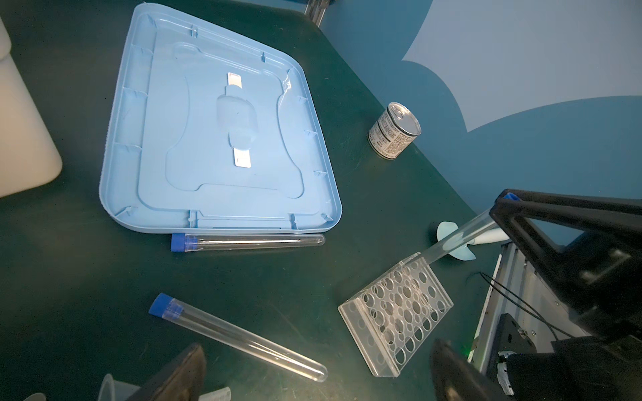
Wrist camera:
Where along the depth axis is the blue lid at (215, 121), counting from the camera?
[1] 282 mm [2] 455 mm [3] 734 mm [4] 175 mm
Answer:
1
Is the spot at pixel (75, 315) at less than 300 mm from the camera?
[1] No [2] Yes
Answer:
2
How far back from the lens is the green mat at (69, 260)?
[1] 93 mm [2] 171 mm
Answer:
2
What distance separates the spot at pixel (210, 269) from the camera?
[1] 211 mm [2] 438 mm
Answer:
1
